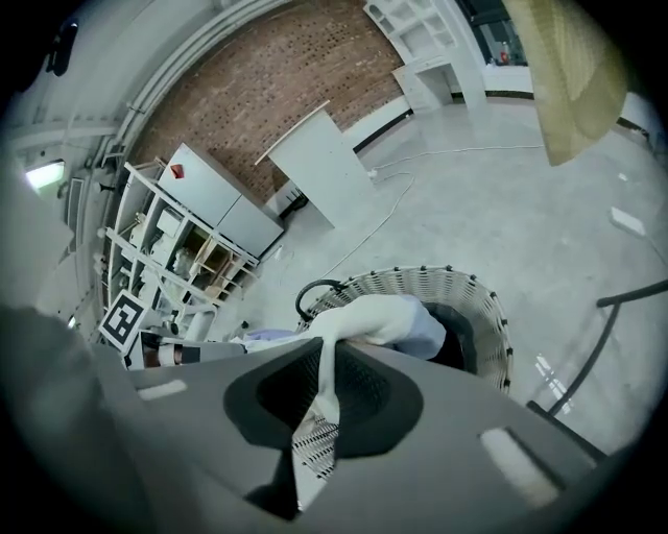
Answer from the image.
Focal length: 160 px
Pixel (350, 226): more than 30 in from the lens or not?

Yes

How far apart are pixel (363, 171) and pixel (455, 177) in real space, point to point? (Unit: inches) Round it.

Roughly 24 in

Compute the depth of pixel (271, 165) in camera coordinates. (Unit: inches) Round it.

Roughly 71 in

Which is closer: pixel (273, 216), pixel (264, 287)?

Pixel (264, 287)

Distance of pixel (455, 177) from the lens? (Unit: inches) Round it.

Roughly 29 in

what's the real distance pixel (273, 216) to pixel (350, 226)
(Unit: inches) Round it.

Roughly 49 in

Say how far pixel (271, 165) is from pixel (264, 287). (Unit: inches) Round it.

Roughly 62 in

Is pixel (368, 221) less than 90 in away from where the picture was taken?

Yes

